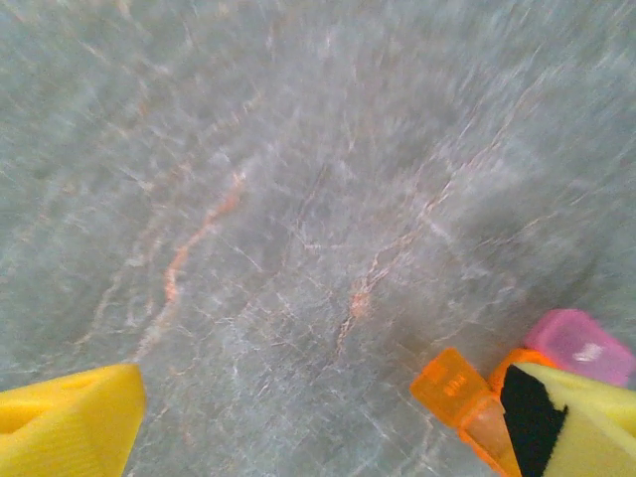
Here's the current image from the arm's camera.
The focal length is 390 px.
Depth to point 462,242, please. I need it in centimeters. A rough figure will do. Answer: 22
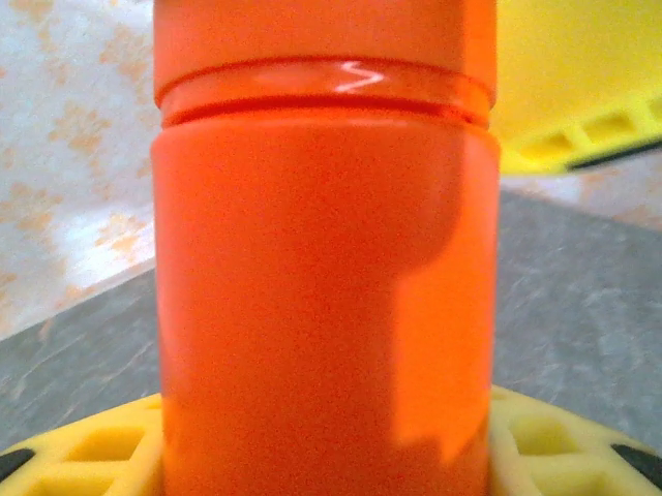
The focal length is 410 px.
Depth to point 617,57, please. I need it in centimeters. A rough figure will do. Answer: 8
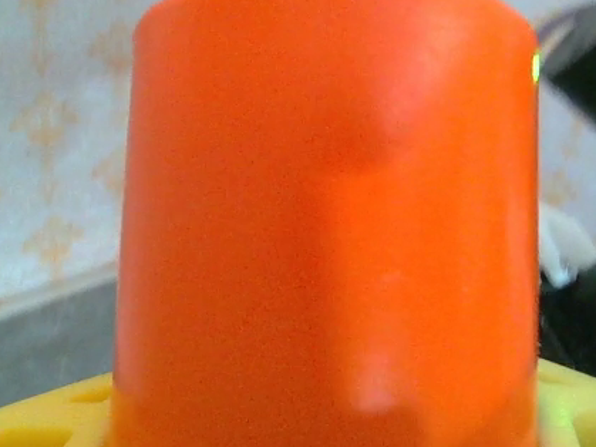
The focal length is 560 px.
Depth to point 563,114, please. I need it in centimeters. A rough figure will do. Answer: 66
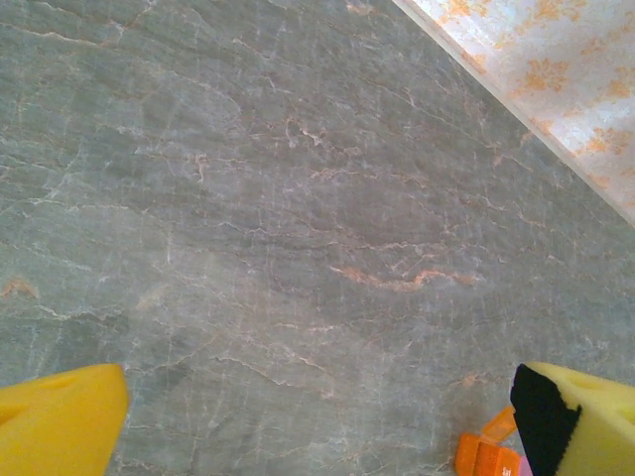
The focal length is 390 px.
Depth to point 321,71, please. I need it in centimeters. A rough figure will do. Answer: 37
